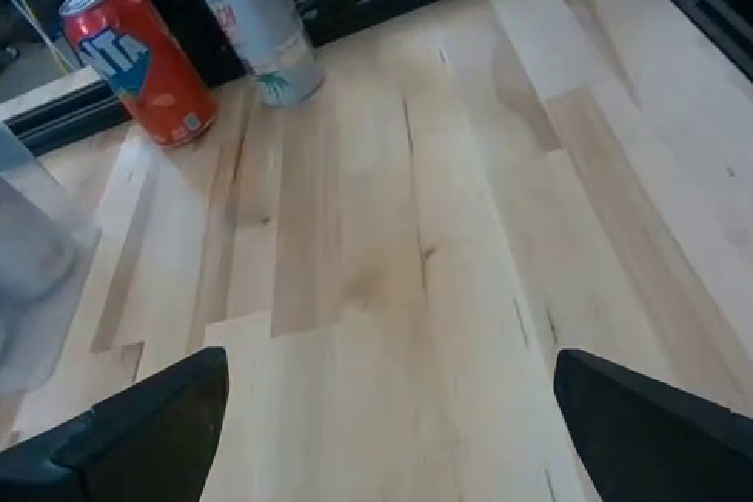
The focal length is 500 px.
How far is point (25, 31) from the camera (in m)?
3.904
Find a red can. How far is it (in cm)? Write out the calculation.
Location: (120, 37)
Edges: (110, 84), (172, 37)
Span in the image = √((172 − 110)² + (84 − 37)²) = 78 px
Physical span ≈ 6.0 cm
Distance from the camera = focal length × physical span / span in the image = 500 × 6.0 / 78 = 38.5 cm
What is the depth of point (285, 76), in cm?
38.7
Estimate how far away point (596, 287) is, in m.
0.223
